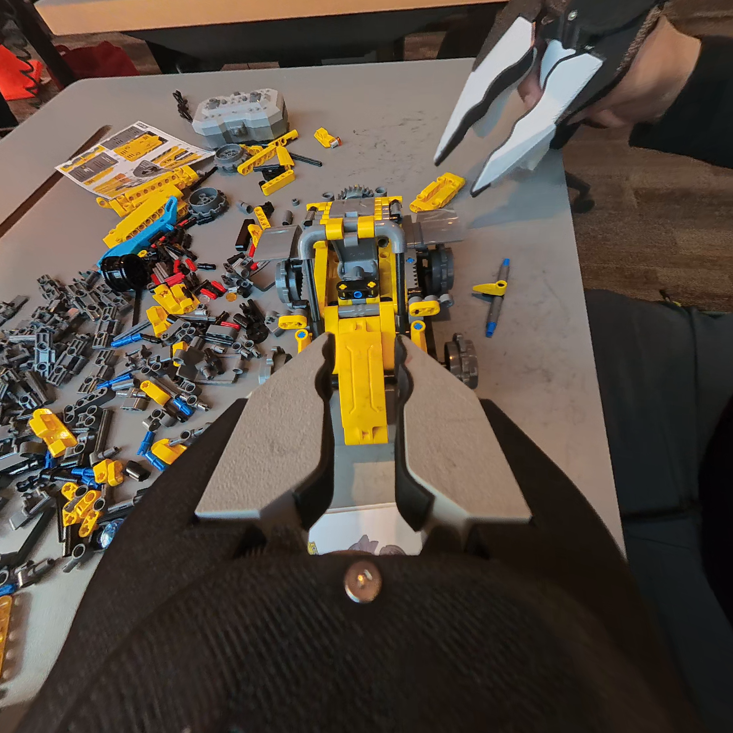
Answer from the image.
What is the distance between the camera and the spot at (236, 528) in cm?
6.1 cm
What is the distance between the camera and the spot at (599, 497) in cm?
16.8 cm
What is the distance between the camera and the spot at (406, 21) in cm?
41.5 cm
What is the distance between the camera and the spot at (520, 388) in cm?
20.1 cm
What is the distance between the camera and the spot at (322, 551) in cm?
16.8 cm
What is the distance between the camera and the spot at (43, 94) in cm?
223.7 cm
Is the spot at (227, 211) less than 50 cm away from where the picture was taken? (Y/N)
Y
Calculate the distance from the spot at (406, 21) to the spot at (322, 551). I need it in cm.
62.3 cm
